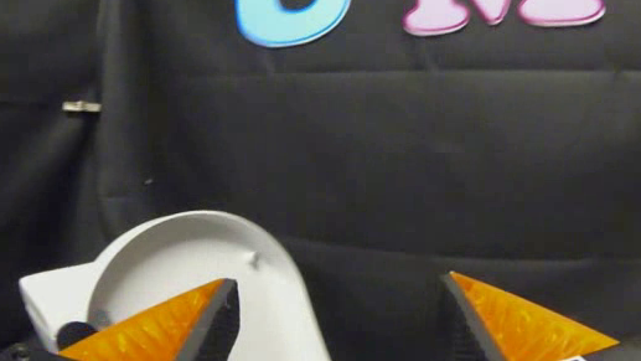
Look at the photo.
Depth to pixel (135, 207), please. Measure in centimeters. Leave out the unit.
112.1

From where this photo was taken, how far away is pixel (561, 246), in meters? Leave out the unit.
0.621

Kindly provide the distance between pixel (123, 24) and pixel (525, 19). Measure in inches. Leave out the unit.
44.5

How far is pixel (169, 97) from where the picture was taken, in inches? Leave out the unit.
40.9

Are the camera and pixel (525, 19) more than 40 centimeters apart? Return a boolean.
True

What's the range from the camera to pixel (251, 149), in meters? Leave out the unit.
0.918

